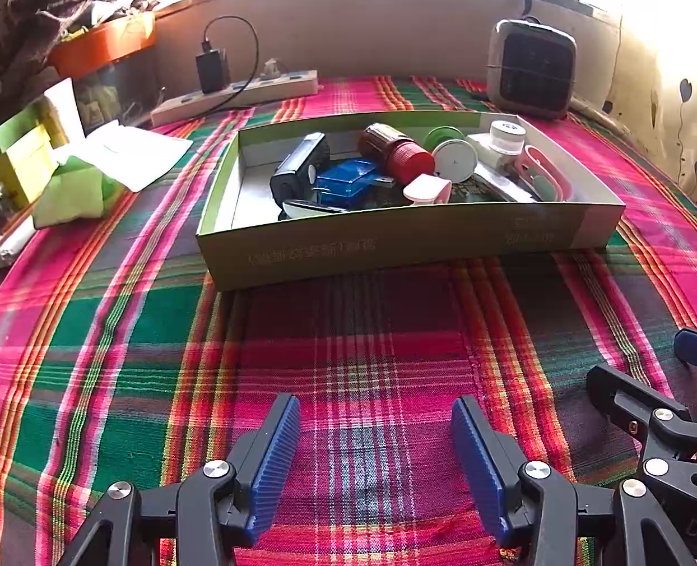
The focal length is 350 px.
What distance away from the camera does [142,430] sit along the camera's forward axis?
0.388 ft

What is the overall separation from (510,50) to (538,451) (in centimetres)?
44.3

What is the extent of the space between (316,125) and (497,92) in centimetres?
27.7

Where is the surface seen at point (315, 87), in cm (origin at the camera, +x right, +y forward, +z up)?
(-5.0, 43.1, 27.8)

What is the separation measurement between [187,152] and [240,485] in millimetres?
344

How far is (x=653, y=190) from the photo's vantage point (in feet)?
0.831

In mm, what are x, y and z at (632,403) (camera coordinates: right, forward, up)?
(100, 86, -40)

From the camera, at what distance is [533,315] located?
149 mm

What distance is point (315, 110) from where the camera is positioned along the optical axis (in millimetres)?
374

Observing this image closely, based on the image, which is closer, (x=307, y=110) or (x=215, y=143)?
(x=215, y=143)

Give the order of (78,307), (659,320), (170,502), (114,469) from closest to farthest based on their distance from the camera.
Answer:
(170,502)
(114,469)
(659,320)
(78,307)

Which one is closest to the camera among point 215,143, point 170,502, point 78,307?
point 170,502

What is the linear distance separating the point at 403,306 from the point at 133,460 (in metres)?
0.140

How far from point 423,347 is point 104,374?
15.7 centimetres

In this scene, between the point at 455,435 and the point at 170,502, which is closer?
the point at 170,502

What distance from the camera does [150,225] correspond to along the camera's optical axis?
0.227 meters

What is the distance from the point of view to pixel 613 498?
0.052 metres

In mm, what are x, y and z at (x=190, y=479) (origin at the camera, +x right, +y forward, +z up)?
(-40, 68, -46)

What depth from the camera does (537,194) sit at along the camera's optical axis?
0.719ft

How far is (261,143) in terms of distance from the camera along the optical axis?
25.5 cm

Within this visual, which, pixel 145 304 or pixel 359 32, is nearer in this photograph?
pixel 145 304

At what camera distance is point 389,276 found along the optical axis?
0.171m

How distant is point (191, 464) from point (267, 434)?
0.049 meters
